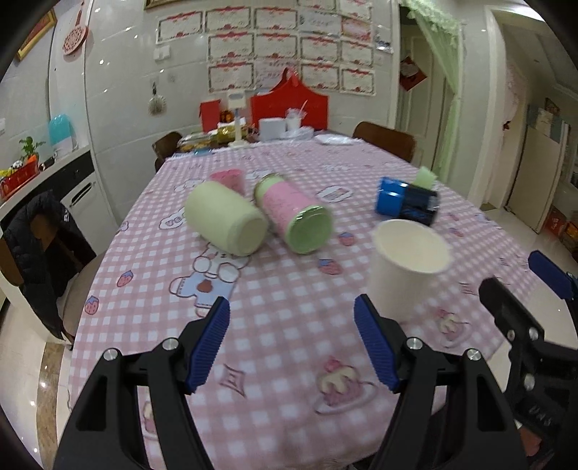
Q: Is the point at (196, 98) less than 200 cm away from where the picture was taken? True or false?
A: True.
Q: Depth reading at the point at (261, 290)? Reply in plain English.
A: That's 24 cm.
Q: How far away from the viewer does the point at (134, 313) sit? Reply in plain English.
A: It's 20 cm away.
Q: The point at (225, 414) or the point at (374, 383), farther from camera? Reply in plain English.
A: Farther: the point at (374, 383)
